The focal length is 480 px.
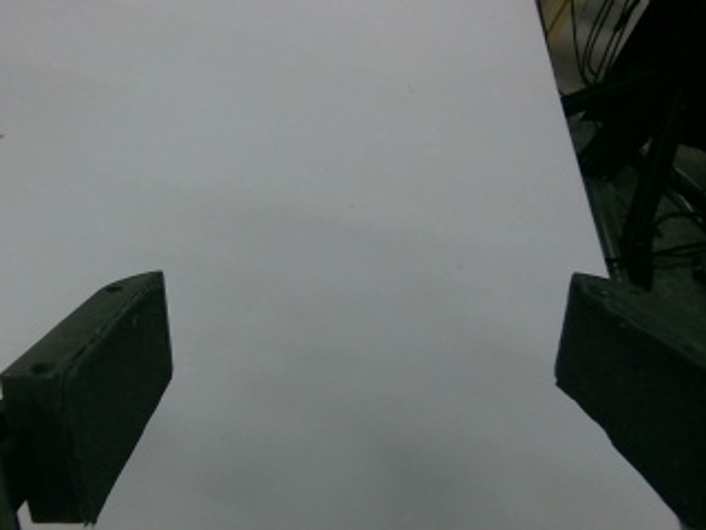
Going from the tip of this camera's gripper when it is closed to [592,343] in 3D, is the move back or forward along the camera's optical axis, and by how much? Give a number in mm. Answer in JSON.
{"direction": "back", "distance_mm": 25}

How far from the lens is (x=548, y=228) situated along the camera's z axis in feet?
0.649

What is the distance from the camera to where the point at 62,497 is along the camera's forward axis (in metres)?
0.059

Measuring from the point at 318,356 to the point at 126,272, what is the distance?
6.4 centimetres

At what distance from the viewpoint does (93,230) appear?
14.7cm

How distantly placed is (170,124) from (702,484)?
187 mm

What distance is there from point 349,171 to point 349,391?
3.61 inches

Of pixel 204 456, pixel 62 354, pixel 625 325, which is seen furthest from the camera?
pixel 204 456

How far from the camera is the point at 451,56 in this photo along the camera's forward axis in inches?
10.50

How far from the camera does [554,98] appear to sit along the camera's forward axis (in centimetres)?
26.4

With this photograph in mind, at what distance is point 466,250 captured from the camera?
0.590 feet

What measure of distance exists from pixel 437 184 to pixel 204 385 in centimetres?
12.2

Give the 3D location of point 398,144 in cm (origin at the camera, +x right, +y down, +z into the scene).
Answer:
(1.9, -5.2, 20.8)

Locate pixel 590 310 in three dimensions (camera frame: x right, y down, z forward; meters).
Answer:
(0.042, 0.008, 0.088)

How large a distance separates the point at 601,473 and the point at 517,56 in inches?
9.14

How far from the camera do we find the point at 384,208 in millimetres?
183

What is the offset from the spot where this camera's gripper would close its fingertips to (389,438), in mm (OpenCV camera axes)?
(9, 38, 18)

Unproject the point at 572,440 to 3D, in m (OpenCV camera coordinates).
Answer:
(0.064, 0.051, 0.143)

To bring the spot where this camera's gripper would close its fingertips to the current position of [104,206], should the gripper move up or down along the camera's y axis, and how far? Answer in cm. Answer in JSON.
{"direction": "up", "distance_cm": 2.8}

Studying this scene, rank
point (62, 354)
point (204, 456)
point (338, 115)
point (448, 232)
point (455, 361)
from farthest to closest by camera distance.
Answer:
point (338, 115)
point (448, 232)
point (455, 361)
point (204, 456)
point (62, 354)

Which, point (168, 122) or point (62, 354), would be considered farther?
point (168, 122)

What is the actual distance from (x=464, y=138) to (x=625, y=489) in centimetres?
14.9

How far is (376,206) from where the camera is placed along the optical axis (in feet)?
0.599

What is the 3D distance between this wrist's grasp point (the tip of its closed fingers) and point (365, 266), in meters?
0.052

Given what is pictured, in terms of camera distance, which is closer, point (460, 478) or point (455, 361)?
point (460, 478)

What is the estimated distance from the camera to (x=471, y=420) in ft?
0.457
